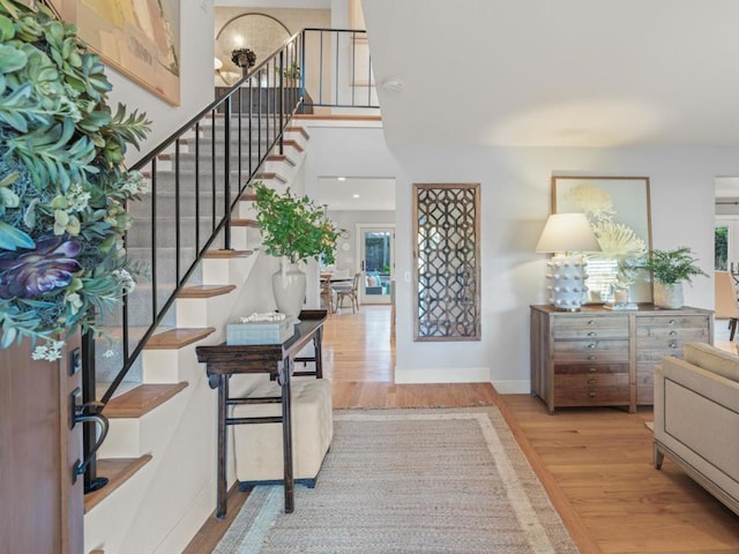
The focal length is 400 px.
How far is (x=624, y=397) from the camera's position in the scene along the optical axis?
338 centimetres

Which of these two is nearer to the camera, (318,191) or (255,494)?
(255,494)

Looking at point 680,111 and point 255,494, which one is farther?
point 680,111

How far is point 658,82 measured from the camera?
2414 mm

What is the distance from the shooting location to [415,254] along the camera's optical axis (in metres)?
3.92

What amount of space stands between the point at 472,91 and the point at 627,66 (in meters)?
0.85

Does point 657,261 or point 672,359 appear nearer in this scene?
point 672,359

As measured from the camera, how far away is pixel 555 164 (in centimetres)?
389

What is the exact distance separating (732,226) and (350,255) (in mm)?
8472

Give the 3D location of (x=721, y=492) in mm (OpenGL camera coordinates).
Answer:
(1668, -1022, -1896)

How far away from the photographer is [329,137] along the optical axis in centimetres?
390

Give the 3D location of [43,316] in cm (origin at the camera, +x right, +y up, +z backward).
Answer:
(-52, -6, -64)

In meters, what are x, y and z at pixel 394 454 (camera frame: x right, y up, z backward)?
(0.16, -1.12, -2.54)

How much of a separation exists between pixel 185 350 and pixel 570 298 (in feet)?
10.3

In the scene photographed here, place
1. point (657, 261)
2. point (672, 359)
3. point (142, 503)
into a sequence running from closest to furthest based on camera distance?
1. point (142, 503)
2. point (672, 359)
3. point (657, 261)

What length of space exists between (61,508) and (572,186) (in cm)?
421

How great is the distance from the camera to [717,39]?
1.93m

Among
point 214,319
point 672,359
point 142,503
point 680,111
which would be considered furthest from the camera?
point 680,111

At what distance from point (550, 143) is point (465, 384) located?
2.41 m

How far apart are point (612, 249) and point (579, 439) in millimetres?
1905

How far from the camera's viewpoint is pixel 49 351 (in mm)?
677

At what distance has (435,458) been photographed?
2.46 meters

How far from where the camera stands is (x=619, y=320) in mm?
3379
